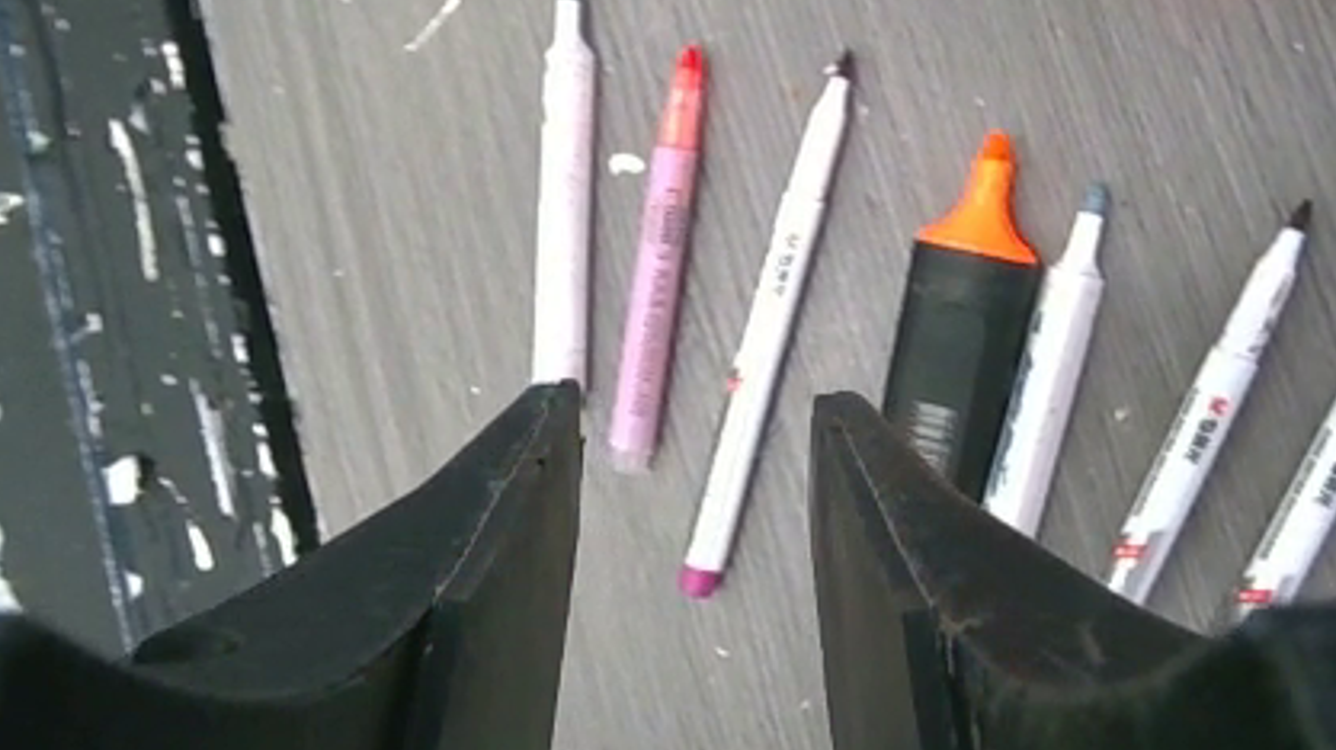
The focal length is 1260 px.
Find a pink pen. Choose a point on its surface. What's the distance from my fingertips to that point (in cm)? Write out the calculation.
Where the fingertips would meet: pixel (691, 415), depth ≈ 14.9 cm
Pink pen: pixel (674, 168), depth ≈ 30.7 cm
Ahead = object depth − fingertip depth = 30.7 − 14.9 = 15.8 cm
Right of the fingertips ≈ -0.7 cm
Down from the fingertips ≈ -4.1 cm
Total distance = √(ahead² + right² + down²) = √(15.8² + (-0.7)² + (-4.1)²) = 16.3 cm
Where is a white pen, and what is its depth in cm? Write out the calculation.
Location: (786, 264)
Opposite edges: (693, 593), (845, 53)
Size in the image = √((845 − 693)² + (593 − 53)²) = 561 px
Actual size ≈ 13.5 cm
Distance from the camera = focal length × actual size / size in the image = 1260 × 13.5 / 561 = 30.3 cm
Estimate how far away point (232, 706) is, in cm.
4.4
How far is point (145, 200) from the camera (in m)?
0.371
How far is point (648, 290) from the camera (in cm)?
30.9
